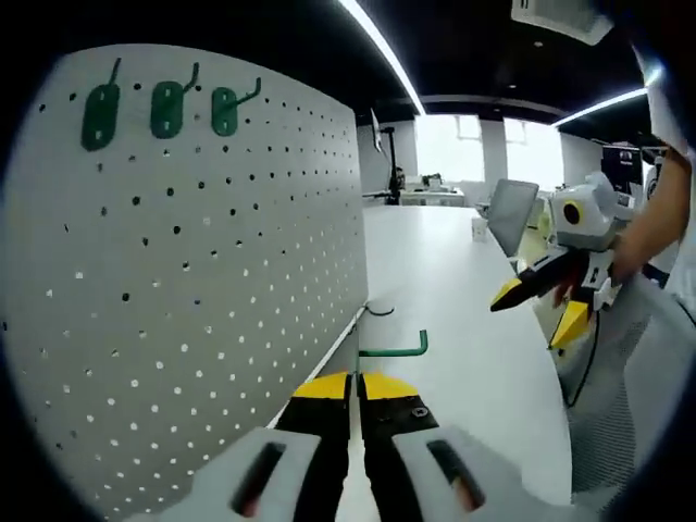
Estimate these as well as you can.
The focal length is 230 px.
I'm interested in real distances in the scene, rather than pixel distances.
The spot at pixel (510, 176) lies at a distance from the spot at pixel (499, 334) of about 584.2 cm.
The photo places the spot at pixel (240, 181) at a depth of 16.3 cm.
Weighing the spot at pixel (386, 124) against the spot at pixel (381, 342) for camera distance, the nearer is the spot at pixel (381, 342).
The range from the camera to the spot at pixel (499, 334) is 31.9 cm.
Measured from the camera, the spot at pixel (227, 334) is 16.4 cm away.
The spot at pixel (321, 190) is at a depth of 27.6 cm.
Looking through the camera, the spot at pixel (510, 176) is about 429.5 cm away.
